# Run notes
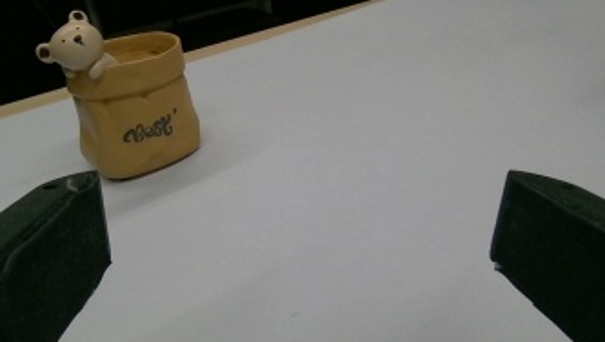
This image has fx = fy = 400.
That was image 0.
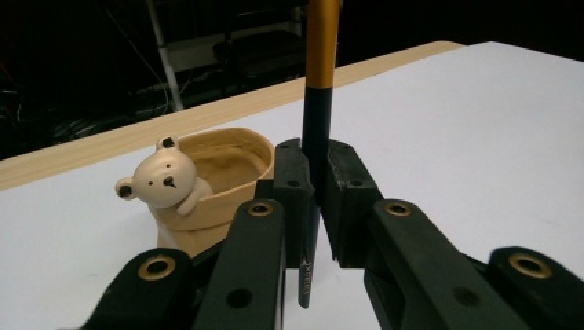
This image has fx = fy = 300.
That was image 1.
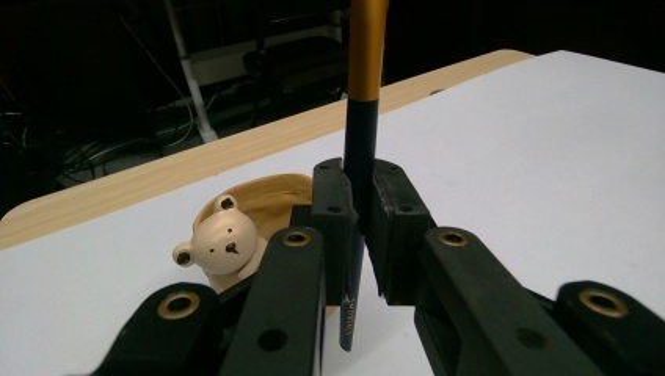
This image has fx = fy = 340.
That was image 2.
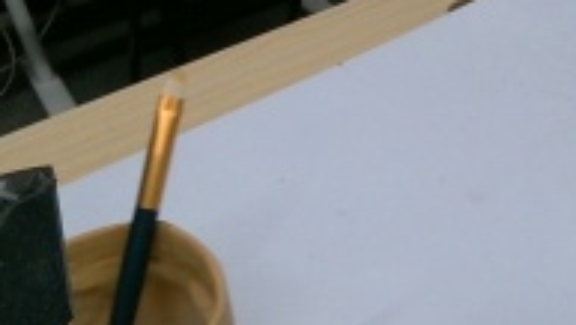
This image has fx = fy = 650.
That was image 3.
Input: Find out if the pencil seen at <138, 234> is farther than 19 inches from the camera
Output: no
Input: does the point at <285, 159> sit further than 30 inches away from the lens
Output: no
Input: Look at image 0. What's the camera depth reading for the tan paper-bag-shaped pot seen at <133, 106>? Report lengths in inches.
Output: around 9.4 inches
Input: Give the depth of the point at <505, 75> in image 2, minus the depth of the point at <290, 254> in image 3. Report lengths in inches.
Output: 7.6 inches
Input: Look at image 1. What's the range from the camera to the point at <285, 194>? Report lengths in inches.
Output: around 3.1 inches
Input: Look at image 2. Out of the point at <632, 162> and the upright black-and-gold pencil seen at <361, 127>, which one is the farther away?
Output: the point at <632, 162>
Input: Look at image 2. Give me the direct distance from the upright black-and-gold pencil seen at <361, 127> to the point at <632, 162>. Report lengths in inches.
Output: around 14.4 inches
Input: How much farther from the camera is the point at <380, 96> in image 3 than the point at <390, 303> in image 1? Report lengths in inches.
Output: 12.3 inches
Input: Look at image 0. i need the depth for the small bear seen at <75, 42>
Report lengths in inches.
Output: around 8.1 inches
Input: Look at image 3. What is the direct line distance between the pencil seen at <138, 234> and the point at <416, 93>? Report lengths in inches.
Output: around 8.9 inches
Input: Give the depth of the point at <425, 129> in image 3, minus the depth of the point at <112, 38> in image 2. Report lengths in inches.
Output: -40.5 inches
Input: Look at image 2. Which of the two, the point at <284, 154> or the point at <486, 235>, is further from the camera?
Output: the point at <284, 154>
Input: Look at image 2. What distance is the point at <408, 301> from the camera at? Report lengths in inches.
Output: around 3.4 inches
